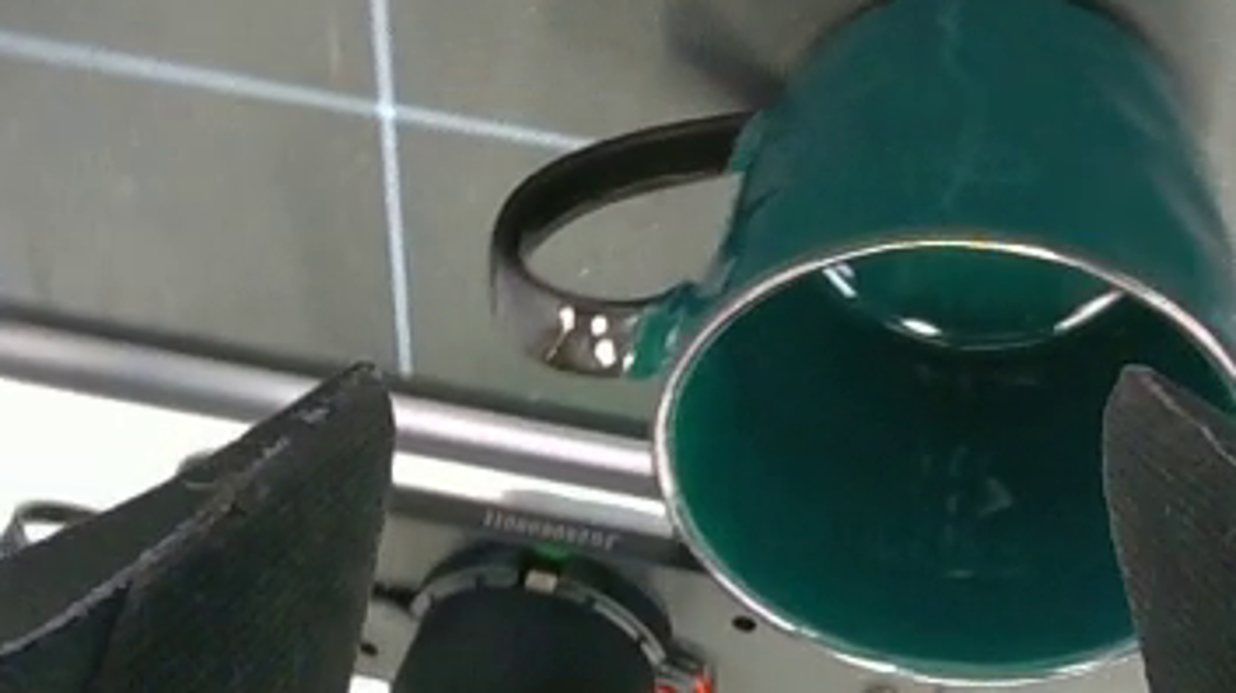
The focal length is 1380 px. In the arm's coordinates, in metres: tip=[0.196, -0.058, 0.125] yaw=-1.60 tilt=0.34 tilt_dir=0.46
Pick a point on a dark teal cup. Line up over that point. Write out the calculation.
Dark teal cup: pixel (978, 229)
Going straight down, the gripper lands at: (804, 183)
Offset right in the image ≈ 0.024 m
Offset up in the image ≈ 0.001 m
Image right, in the arm's axes = (cos(yaw), sin(yaw)) = (cos(-1.60), sin(-1.60)) = (-0.029, -1.000)
Image up, in the arm's axes = (-sin(yaw), cos(yaw)) = (1.000, -0.029)
Move = offset right · image right + offset up · image up = 0.024 · (-0.029, -1.000) + 0.001 · (1.000, -0.029) = (0.000, -0.024) m
Target = tip + move = (0.196, -0.058) + (0.000, -0.024) = (0.196, -0.082) m
Length of the move = √(0.000² + (-0.024)²) = 0.024 m
Lined up to begin with (within 0.02 m)? 0.024 ≥ 0.02, so no
